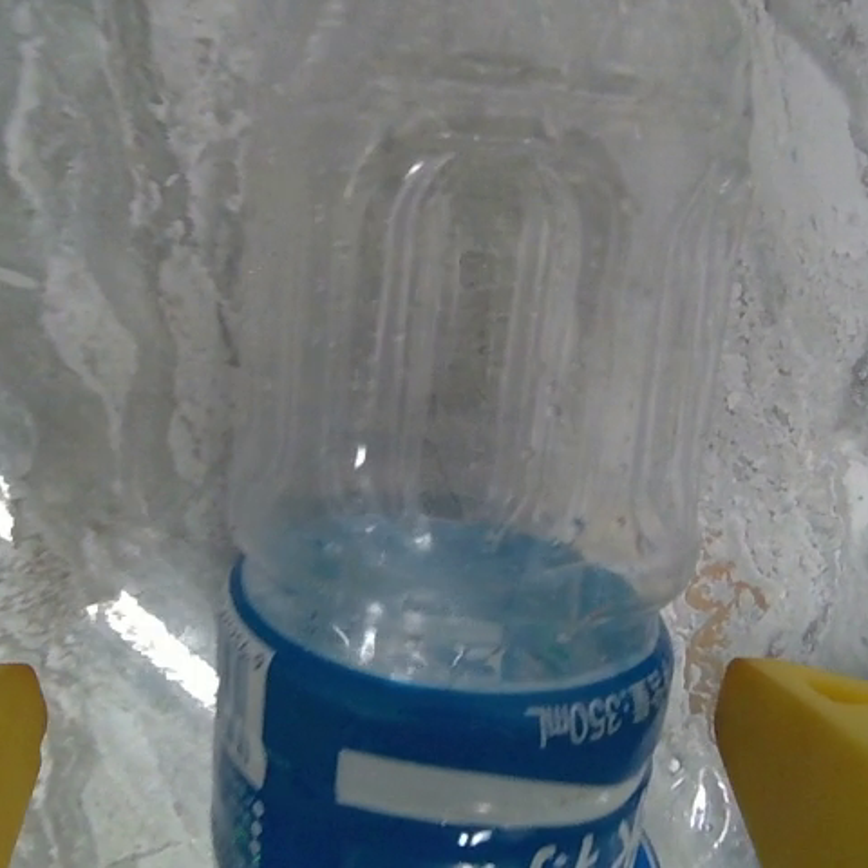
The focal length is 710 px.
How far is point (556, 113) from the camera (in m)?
0.12
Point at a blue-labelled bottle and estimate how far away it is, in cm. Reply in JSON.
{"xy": [496, 190], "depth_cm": 12.5}
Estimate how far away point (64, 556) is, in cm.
12.6
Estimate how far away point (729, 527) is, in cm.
14.9
